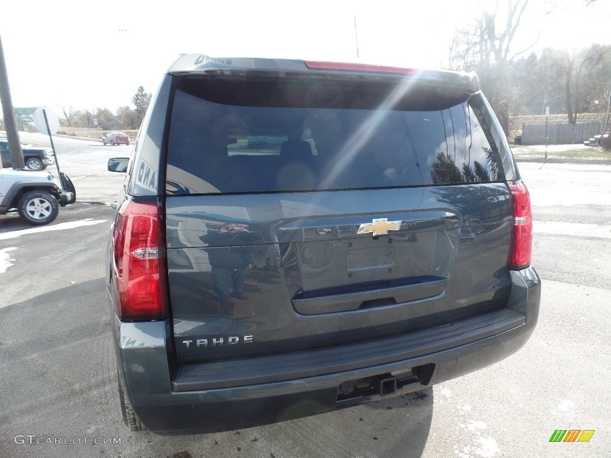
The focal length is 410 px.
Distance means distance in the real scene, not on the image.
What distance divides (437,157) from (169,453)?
2.23 meters

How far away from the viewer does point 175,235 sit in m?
1.70

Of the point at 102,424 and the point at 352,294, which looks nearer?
the point at 352,294

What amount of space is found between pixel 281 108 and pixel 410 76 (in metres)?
0.70

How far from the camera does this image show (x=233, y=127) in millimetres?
1870

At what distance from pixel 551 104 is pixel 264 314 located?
69.9 meters

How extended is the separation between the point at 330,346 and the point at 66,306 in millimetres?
3682

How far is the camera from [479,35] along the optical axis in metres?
34.4

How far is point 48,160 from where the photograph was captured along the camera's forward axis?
22031 millimetres

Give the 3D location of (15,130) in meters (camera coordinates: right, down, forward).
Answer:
(-7.63, -2.58, 10.80)

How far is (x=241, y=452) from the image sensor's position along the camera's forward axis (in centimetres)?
233

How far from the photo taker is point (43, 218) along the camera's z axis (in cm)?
870

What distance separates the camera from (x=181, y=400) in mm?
1707

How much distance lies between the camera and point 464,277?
2166mm

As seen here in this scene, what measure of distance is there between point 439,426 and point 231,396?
1.46 m

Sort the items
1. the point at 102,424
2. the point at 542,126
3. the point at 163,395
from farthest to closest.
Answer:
the point at 542,126
the point at 102,424
the point at 163,395

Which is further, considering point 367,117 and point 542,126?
point 542,126

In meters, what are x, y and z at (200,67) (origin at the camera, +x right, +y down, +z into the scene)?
(-0.46, -0.71, 1.79)

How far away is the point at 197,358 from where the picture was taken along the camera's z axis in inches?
70.6

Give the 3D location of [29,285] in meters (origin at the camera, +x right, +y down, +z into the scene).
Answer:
(-3.40, 0.69, 5.05)

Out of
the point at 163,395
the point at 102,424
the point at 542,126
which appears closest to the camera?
the point at 163,395

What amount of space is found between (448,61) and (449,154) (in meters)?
40.5

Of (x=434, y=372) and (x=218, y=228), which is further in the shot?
(x=434, y=372)
